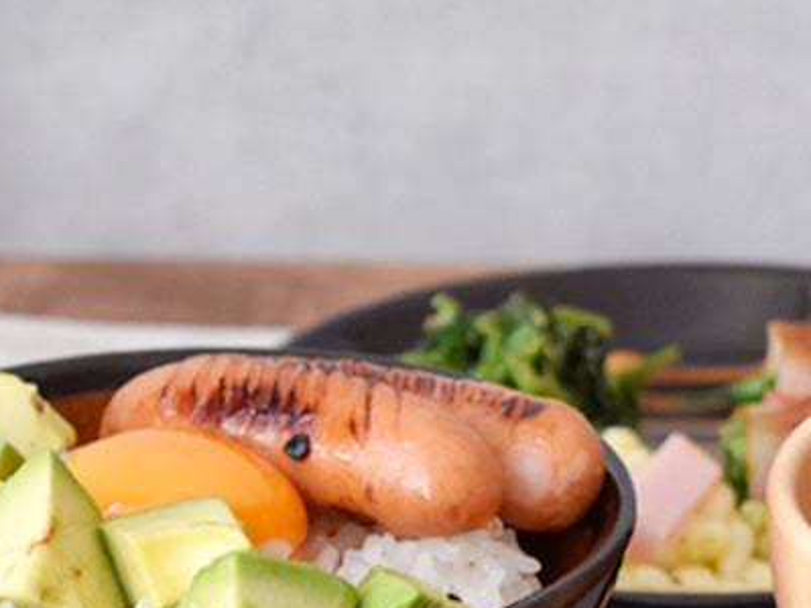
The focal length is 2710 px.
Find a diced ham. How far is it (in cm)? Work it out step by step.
Position in the image: (669, 493)
Opposite edges: (637, 560), (694, 444)
Apparent span = √((694 − 637)² + (560 − 444)²) = 129 px
Real span ≈ 2.9 cm
Depth = focal length × real span ÷ apparent span = 2710 × 2.9 ÷ 129 = 60.9 cm
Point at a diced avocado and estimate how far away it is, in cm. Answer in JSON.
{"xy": [33, 550], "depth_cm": 46.9}
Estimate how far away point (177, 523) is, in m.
0.48
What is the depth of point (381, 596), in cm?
46.7
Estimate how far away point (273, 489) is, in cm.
50.3
